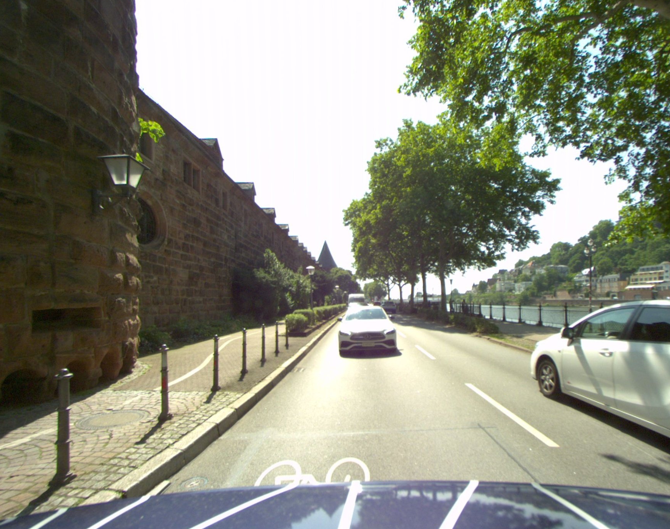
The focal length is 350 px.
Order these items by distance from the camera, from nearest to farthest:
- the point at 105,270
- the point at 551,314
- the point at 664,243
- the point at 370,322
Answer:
1. the point at 105,270
2. the point at 664,243
3. the point at 370,322
4. the point at 551,314

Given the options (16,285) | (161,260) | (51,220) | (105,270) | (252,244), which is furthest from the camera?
(252,244)

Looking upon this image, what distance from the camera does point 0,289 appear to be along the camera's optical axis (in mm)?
4562

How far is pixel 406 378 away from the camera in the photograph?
7.67 metres

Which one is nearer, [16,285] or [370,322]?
[16,285]

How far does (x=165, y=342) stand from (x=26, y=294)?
6973mm

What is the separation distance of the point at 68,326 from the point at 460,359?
30.8 feet

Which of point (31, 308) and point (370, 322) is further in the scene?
point (370, 322)

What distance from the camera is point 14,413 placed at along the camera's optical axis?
190 inches

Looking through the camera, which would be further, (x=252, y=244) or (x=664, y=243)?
(x=252, y=244)

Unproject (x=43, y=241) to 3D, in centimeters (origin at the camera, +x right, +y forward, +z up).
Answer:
(-401, 518, 28)

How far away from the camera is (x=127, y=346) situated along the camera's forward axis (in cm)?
693

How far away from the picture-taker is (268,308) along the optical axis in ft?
76.6

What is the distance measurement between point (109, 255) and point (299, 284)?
91.4 ft

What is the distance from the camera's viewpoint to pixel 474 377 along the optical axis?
7.63 meters

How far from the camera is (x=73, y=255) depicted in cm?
556

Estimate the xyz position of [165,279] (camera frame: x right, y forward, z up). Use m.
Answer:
(-6.65, 14.39, -0.66)

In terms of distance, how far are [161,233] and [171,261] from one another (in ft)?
3.78

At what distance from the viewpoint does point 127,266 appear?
711 cm

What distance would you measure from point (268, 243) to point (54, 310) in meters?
26.4

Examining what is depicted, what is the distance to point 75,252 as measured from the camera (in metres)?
5.63

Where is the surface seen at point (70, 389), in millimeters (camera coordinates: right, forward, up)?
(-4089, 5513, -1958)

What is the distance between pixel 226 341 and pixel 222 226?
8697 millimetres
